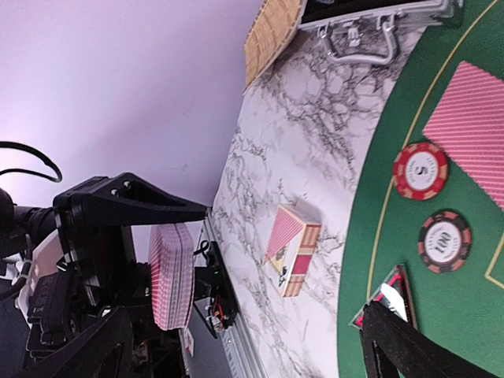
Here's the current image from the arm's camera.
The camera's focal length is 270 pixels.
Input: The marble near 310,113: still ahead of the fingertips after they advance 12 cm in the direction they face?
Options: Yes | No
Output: Yes
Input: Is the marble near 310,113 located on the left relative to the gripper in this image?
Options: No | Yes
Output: No
